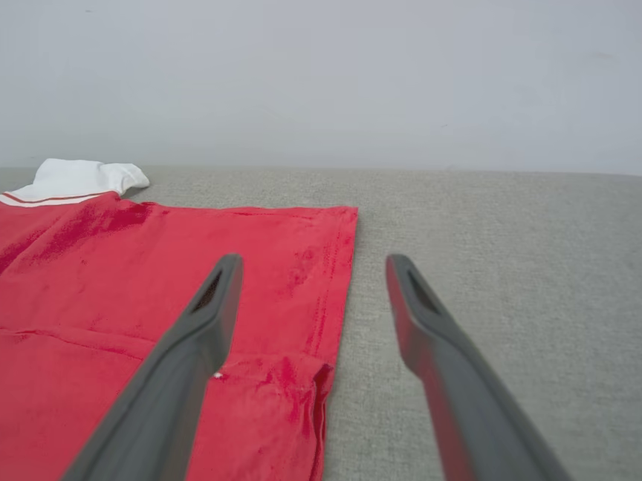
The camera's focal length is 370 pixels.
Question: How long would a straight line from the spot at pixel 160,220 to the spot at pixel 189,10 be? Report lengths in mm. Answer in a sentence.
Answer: The segment joining the spot at pixel 160,220 and the spot at pixel 189,10 has a length of 316mm.

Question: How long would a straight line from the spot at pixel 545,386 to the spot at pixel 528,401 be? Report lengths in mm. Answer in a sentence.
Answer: The segment joining the spot at pixel 545,386 and the spot at pixel 528,401 has a length of 14mm.

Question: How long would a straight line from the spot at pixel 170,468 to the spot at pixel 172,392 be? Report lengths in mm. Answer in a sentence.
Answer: The segment joining the spot at pixel 170,468 and the spot at pixel 172,392 has a length of 12mm.

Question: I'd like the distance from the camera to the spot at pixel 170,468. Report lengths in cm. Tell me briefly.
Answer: The depth of the spot at pixel 170,468 is 5.9cm.

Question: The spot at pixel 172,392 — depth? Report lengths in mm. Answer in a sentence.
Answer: The z-distance from the camera to the spot at pixel 172,392 is 65mm.

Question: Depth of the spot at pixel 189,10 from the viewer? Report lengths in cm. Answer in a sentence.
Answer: Along the camera's viewing axis, the spot at pixel 189,10 is 46.7cm out.

